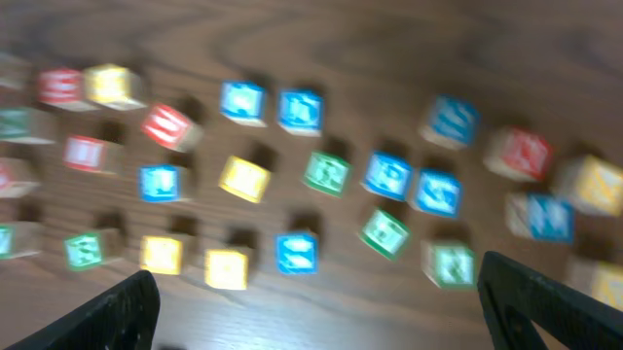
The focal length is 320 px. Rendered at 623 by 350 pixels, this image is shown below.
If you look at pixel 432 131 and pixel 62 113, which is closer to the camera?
pixel 432 131

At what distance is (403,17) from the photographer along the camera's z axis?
0.988 feet

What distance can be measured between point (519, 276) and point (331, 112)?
0.791ft

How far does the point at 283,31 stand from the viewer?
310 mm

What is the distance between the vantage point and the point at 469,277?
25.1cm

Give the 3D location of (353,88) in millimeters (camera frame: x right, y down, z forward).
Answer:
(43, -81, 300)

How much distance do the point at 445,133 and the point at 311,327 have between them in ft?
0.68

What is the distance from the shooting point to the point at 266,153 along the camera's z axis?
303 mm

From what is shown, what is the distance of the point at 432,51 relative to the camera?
0.30 m

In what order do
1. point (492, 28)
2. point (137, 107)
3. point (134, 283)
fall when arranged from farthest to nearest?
1. point (137, 107)
2. point (492, 28)
3. point (134, 283)

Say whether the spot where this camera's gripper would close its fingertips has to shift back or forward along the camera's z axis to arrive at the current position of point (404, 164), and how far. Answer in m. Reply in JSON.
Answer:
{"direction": "forward", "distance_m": 0.165}

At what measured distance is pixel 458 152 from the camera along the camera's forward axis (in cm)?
28.8

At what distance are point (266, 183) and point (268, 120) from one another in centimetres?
6.1

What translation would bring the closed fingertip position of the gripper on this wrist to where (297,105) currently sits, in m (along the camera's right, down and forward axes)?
(-0.009, -0.094, 0.178)

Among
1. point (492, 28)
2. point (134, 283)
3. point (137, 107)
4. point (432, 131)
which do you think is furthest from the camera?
point (137, 107)

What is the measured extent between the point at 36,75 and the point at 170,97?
15.2 centimetres

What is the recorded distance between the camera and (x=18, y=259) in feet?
1.04

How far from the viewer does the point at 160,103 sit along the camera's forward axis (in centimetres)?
31.6

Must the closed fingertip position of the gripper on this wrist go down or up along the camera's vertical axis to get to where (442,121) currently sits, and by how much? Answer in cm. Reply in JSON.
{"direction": "up", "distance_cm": 7.8}

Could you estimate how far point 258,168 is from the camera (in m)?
0.27

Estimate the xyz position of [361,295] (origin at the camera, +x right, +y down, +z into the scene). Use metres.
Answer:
(0.048, 0.111, 0.287)

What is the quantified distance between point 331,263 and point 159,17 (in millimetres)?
303

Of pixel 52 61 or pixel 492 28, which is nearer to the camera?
pixel 492 28

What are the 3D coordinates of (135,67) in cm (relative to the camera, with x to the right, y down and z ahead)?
(-17.7, -10.9, 32.1)

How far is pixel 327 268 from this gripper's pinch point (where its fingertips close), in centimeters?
20.4

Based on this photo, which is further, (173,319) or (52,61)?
(52,61)

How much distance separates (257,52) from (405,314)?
0.932 ft
